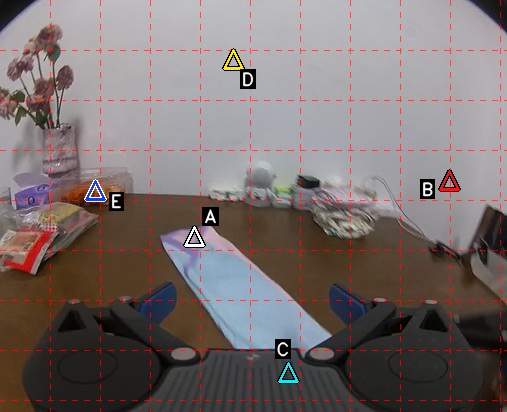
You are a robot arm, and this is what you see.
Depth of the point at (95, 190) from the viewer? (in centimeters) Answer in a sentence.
The camera is 57.6 centimetres from the point at (95, 190).
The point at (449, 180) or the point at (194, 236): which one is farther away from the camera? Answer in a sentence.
It's the point at (449, 180).
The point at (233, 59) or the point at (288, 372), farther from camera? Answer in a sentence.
The point at (233, 59) is more distant.
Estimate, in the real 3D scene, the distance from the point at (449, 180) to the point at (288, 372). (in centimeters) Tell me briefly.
Best guess: 120.6 centimetres.
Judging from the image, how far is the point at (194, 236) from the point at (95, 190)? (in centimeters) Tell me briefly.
About 39.0 centimetres apart.
